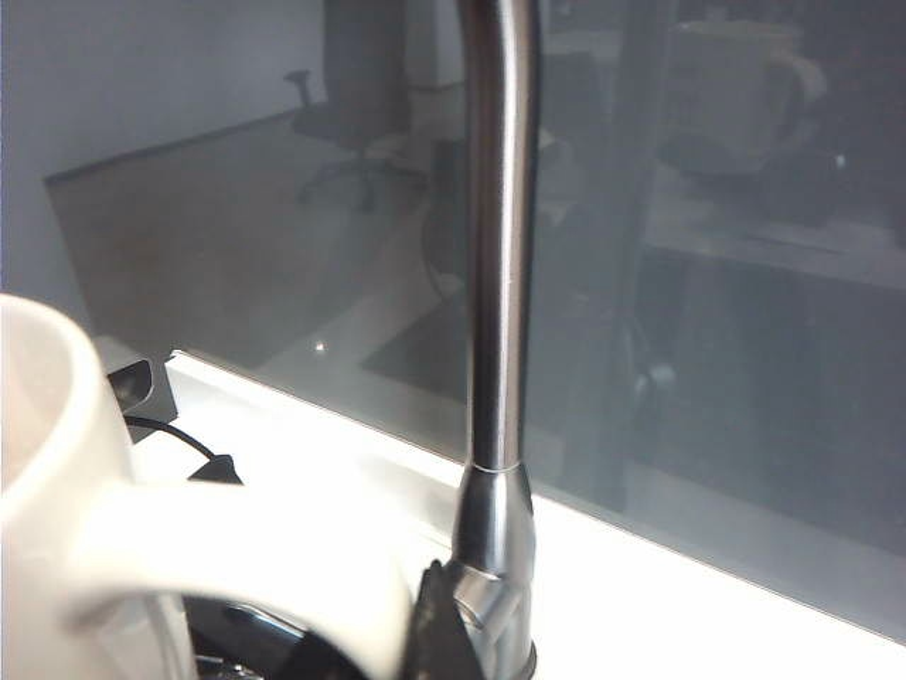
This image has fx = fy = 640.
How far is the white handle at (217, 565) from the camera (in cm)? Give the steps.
Actual size ≈ 4.0 cm
Opposite edges: (80, 538), (409, 603)
Apparent size = √((409 − 80)² + (603 − 538)²) = 335 px
Distance = focal length × actual size / apparent size = 640 × 4.0 / 335 = 7.6 cm
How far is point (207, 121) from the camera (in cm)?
38.5
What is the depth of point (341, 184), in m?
0.355
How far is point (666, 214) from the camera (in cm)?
26.5
